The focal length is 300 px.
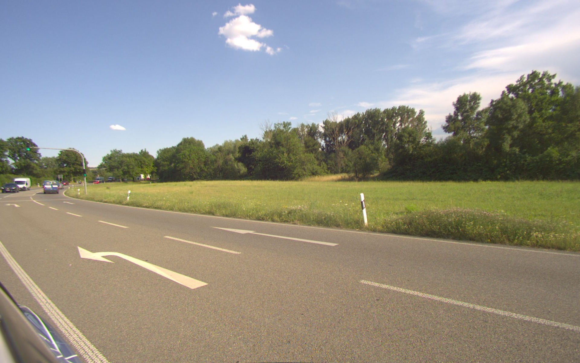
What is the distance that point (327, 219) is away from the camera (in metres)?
10.2

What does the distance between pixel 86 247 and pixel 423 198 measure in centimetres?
1425

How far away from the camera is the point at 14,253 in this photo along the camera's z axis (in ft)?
22.0

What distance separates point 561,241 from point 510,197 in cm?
966

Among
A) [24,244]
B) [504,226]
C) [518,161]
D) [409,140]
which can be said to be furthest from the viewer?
[409,140]

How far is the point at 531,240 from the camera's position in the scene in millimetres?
6478

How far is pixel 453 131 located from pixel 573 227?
135 feet

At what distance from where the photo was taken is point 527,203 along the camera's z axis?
1131 centimetres

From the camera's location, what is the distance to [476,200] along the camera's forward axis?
13995 mm

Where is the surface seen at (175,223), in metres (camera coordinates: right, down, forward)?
(-4.08, 1.56, 11.22)

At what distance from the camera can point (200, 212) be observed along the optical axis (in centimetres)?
1482

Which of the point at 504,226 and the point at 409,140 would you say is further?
the point at 409,140

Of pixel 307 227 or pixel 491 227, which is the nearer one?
pixel 491 227

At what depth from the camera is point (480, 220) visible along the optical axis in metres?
7.20

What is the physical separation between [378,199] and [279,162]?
5335 cm

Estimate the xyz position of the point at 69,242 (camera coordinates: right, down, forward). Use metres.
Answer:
(-5.65, 1.58, 7.86)

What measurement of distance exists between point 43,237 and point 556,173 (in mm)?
40281

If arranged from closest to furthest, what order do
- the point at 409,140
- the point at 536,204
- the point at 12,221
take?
the point at 536,204, the point at 12,221, the point at 409,140

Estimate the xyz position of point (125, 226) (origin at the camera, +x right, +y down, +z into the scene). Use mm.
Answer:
(-5698, 1587, 10719)

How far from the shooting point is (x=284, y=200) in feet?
60.3

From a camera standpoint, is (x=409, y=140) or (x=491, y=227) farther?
(x=409, y=140)

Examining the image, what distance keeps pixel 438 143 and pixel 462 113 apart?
20.5ft

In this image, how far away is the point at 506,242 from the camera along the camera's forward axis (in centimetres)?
666
